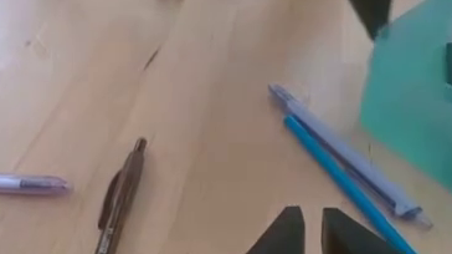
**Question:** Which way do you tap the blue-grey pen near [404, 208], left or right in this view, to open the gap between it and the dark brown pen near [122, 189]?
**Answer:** Right.

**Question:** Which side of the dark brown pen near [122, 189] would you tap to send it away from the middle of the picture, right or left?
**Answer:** Right.

